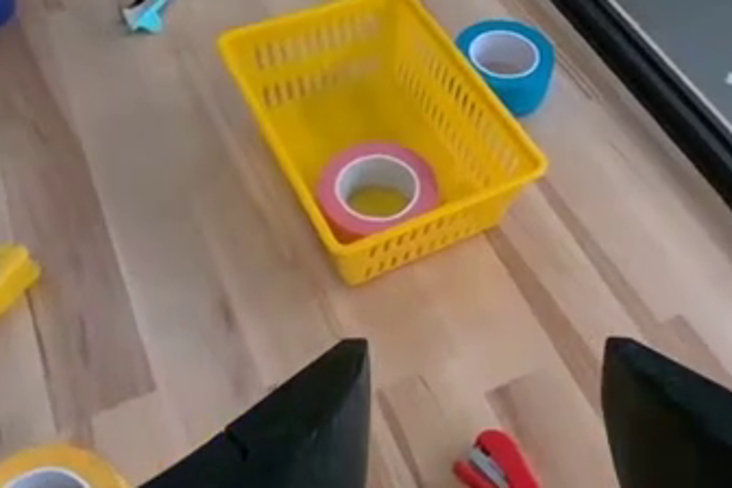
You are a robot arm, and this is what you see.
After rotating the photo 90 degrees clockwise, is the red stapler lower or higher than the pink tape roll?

lower

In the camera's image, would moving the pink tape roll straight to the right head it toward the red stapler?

yes

